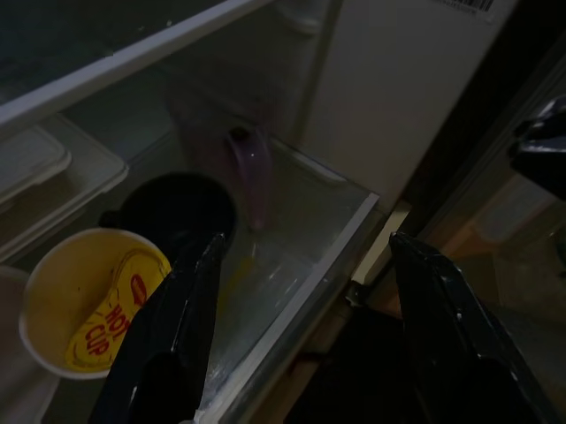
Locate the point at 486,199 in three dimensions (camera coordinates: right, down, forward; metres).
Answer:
(0.164, -0.009, 0.293)

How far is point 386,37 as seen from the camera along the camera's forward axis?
0.848 feet

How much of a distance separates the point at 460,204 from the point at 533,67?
4.77 inches

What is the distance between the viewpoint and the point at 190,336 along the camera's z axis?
72mm

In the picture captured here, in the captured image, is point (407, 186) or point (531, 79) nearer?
point (531, 79)

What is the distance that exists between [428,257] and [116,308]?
0.222 m

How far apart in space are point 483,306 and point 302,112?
0.964ft

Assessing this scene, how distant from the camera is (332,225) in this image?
40.5cm

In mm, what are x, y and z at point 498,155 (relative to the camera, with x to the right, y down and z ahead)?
(160, -41, 270)

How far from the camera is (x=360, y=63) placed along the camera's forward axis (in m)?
0.282

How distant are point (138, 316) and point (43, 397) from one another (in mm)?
242

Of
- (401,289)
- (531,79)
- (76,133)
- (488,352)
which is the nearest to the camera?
(488,352)

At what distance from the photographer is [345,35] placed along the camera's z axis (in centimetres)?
27.5

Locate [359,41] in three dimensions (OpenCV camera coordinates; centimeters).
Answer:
(5.5, -12.8, 27.2)

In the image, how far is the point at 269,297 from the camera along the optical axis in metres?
0.359

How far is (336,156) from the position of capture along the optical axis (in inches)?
14.11

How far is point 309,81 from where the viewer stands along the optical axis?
31.8 cm

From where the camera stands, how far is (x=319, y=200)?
16.25 inches

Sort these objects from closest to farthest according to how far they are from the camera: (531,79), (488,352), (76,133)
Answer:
(488,352) < (531,79) < (76,133)

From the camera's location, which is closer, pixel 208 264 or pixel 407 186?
pixel 208 264

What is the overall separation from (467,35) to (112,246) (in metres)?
0.279

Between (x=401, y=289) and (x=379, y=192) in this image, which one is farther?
(x=379, y=192)

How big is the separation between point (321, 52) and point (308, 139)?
90mm
